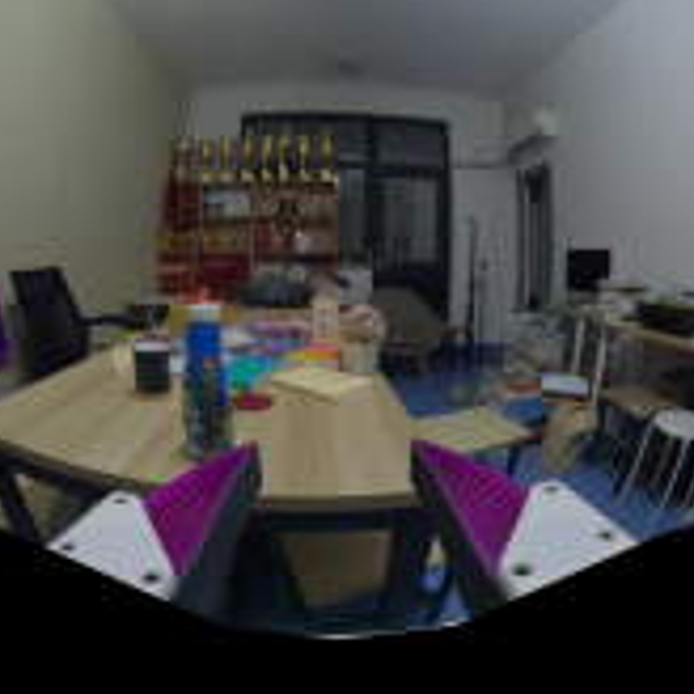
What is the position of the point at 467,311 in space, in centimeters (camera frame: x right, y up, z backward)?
(135.8, 38.2, -400.0)

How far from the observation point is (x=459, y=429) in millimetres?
1255

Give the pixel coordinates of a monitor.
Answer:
(590, 268)

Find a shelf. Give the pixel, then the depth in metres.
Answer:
[251,222], 3.411 metres

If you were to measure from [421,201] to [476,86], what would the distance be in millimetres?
1526

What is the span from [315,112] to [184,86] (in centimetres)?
155.0

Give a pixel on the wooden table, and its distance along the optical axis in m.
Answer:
(311, 433), 0.552 m

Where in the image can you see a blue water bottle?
(205,370)

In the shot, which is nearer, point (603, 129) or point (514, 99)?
point (603, 129)

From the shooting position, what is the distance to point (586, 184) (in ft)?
7.511

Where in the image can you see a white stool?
[679, 425]

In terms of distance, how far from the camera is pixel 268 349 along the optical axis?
3.339 feet

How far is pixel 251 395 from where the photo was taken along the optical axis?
2.247 ft

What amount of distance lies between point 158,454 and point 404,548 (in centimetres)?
34.6

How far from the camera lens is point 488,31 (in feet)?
6.705

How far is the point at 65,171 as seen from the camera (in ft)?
5.563

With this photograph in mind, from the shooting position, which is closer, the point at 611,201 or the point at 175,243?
the point at 611,201

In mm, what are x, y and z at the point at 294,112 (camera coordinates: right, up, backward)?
(-572, 2513, -3382)

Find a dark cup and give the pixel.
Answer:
(150,366)

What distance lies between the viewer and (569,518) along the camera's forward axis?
0.077 metres

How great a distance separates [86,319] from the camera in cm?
173.8

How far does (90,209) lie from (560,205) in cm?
392.9

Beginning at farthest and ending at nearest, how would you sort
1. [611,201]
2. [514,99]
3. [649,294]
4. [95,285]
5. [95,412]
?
[514,99], [95,285], [611,201], [649,294], [95,412]
